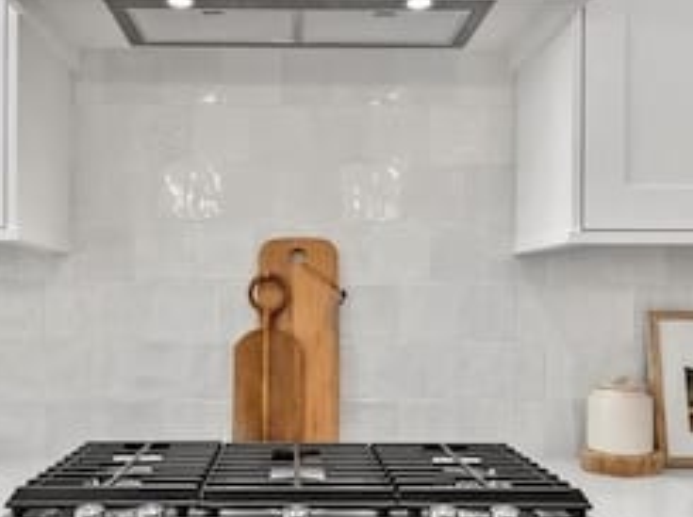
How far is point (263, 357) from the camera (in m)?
2.066
